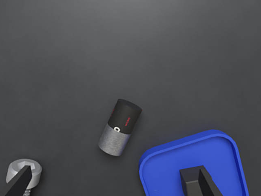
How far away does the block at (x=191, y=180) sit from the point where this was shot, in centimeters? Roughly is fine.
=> I'd estimate 22 cm.
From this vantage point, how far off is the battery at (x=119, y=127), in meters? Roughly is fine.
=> Somewhere near 0.21 m.
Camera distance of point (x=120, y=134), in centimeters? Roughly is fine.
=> The camera is 21 cm from point (x=120, y=134).
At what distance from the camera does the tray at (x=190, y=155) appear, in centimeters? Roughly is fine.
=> 24 cm, roughly.
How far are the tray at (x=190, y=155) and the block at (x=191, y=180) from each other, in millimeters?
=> Around 30 mm, point to point.
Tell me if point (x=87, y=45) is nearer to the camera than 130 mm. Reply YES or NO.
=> NO
